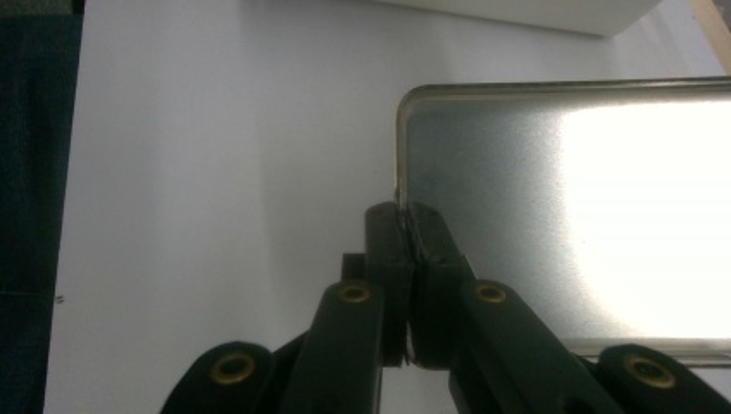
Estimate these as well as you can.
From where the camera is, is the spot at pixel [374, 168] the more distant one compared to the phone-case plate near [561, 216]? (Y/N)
Y

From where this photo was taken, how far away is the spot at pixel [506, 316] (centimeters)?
6.7

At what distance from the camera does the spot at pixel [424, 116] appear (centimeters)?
12.0

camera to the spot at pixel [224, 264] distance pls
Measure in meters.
0.171

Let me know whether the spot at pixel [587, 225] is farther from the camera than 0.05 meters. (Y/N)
Y

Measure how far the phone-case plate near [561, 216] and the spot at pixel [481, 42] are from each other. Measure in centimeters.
19.3

